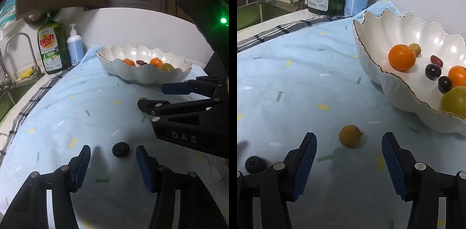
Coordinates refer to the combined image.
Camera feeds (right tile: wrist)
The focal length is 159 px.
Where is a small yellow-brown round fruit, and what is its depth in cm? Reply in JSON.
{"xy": [350, 136], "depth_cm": 14.9}
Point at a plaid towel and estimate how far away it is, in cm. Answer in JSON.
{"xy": [265, 37], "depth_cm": 28.2}
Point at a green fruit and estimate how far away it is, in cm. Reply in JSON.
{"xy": [457, 101], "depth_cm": 16.5}
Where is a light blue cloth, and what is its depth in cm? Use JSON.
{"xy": [285, 96], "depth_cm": 18.9}
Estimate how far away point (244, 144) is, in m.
0.14
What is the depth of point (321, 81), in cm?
21.4
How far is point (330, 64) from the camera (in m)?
0.24
